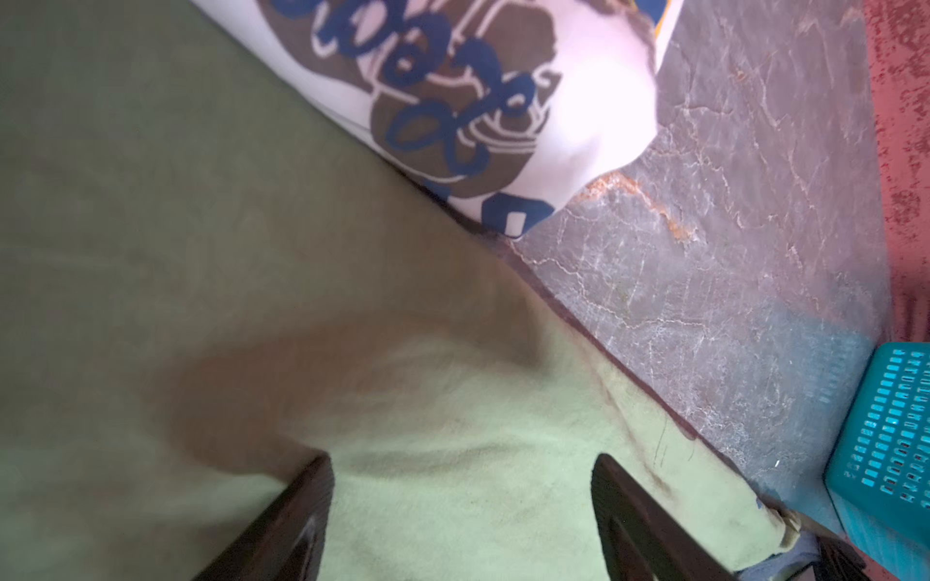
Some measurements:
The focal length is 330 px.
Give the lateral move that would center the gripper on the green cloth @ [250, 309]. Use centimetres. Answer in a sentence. The sideways correction needed to align the end effector with the green cloth @ [250, 309] is 5 cm to the left.
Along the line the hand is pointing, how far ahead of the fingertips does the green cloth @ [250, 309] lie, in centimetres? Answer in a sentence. The approach depth from the fingertips to the green cloth @ [250, 309] is about 1 cm.
